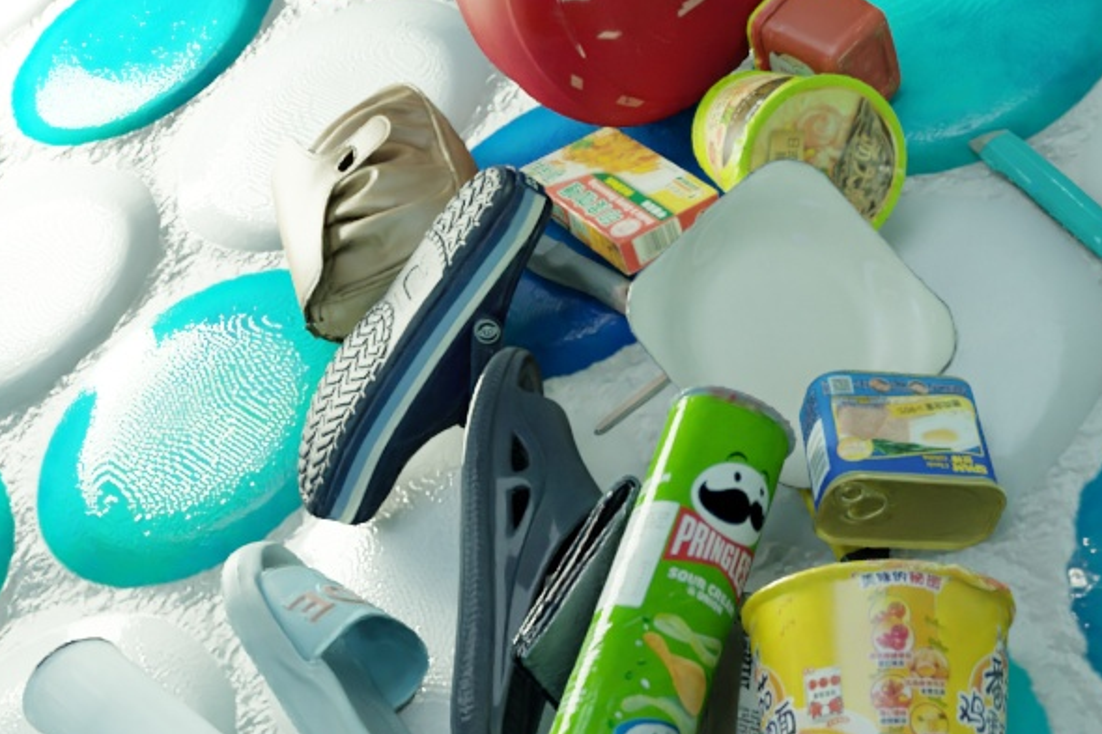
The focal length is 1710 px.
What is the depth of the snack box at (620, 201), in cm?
114.3
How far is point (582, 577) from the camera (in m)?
0.921
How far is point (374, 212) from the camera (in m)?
1.141
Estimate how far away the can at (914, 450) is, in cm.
93.3
